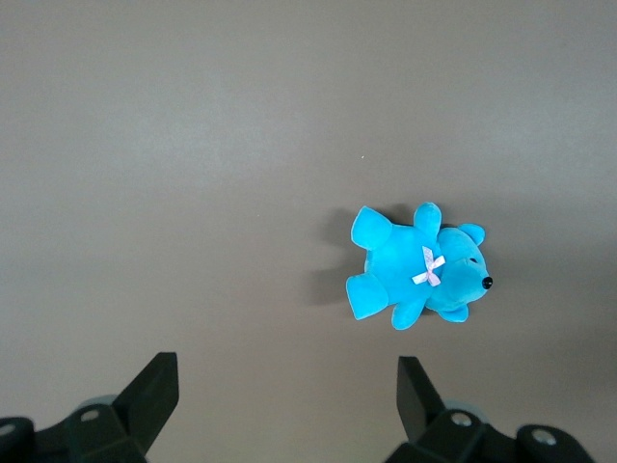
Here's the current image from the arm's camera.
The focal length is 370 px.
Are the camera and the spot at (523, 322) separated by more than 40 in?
No.
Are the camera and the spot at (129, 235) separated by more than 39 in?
No.
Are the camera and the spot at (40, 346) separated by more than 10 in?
Yes.
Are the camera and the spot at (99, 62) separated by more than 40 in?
No.
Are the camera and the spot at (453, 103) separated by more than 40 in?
No.
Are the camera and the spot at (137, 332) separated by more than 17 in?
Yes.
